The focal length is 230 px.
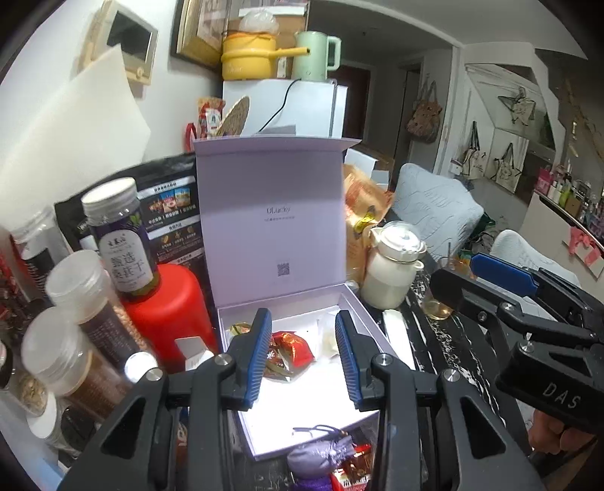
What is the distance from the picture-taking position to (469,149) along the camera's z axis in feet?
4.66

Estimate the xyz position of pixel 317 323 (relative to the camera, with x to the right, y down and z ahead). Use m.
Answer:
(0.029, 0.116, 0.388)

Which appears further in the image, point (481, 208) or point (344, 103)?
point (344, 103)

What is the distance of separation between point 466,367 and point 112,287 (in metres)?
0.53

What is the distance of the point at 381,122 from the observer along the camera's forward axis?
2.88m

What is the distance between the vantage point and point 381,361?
76 millimetres

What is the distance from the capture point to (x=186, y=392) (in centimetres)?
6.3

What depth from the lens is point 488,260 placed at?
0.13m

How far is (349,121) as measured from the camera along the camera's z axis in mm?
3262

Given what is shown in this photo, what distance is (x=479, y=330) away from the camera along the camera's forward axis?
379 millimetres

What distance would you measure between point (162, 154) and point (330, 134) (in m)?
0.66

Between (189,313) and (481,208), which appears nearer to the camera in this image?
(189,313)

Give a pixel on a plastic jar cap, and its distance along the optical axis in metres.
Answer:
[140,365], 0.151 metres

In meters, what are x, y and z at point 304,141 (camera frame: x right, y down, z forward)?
(0.005, -0.153, 0.285)

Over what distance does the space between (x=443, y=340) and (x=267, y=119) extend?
3.058 feet

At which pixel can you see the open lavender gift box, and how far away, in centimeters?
[302,381], 29.8 centimeters

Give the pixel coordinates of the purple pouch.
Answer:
[320, 456]

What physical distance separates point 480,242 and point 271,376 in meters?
2.13

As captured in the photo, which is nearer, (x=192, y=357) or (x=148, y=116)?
(x=192, y=357)

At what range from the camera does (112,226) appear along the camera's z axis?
149 millimetres
